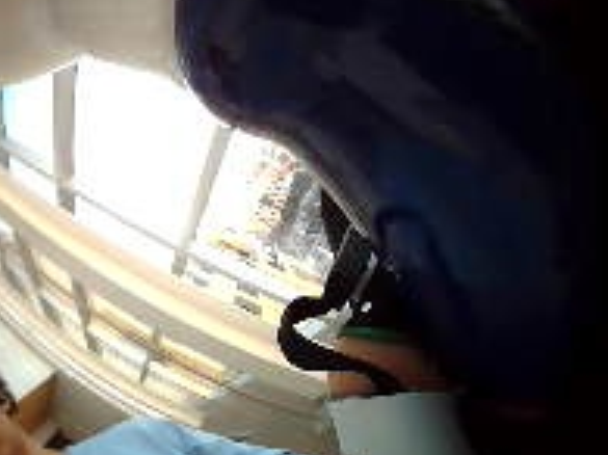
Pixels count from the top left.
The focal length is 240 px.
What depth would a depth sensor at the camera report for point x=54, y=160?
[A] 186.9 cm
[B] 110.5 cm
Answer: B
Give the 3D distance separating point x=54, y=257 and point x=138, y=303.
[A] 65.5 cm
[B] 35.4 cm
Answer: A
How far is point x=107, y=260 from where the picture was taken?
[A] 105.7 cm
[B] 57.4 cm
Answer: A
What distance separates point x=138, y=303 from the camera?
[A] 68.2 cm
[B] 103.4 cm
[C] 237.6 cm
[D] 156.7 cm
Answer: B
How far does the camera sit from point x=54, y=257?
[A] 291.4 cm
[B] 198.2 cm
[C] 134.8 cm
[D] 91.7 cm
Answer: D
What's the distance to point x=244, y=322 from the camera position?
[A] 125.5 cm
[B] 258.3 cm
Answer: A
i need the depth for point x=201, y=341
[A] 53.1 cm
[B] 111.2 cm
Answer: B
